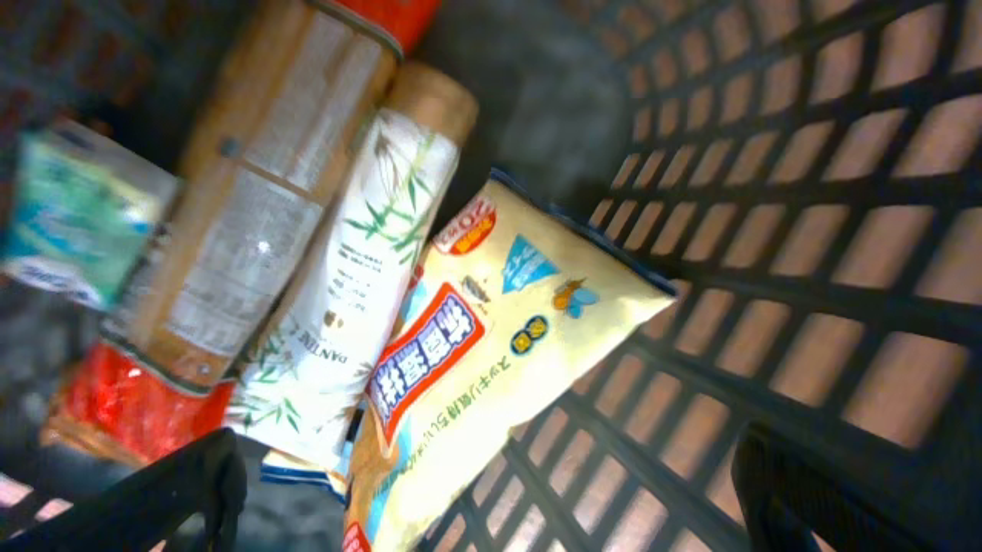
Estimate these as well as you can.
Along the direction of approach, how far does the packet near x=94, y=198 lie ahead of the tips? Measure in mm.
The packet near x=94, y=198 is 130 millimetres ahead.

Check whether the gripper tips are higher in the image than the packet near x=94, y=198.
No.

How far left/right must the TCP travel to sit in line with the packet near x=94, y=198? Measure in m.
0.168 metres to the left, roughly.

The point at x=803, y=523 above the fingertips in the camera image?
No.

